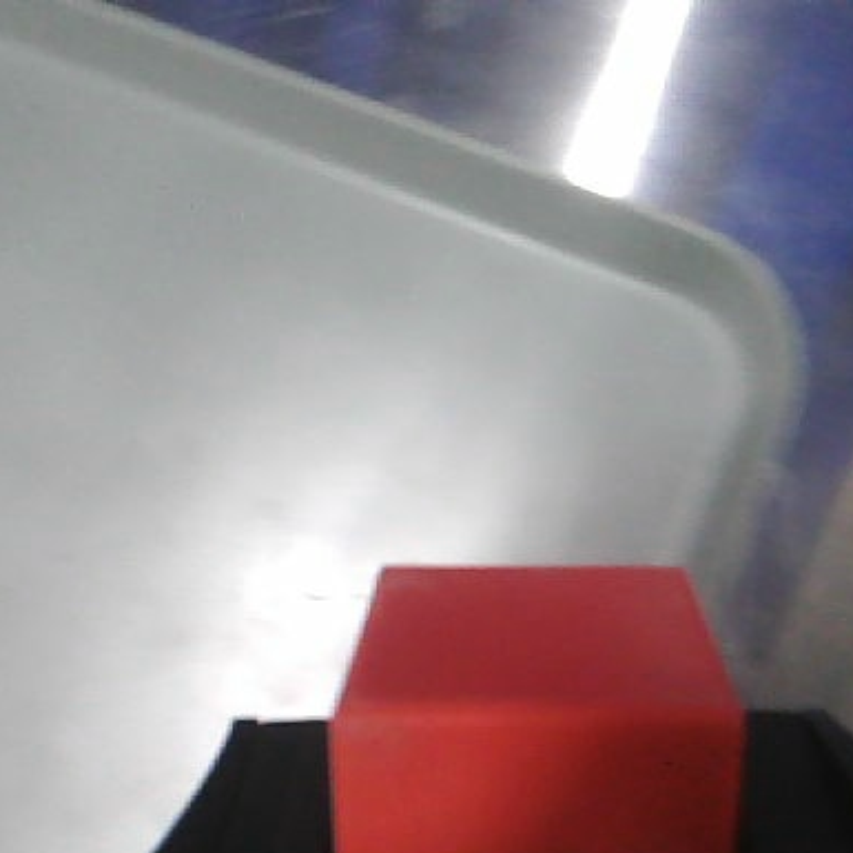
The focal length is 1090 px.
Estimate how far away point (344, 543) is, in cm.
23.7
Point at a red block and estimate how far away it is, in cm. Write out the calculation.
Pixel: (539, 721)
Edges: (335, 807), (736, 807)
Size in the image = 736 - 335 = 401 px
Physical size ~ 3.4 cm
Depth = focal length * physical size / size in the image = 1090 * 3.4 / 401 = 9.2 cm
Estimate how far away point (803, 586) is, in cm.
24.4
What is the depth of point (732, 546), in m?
0.240
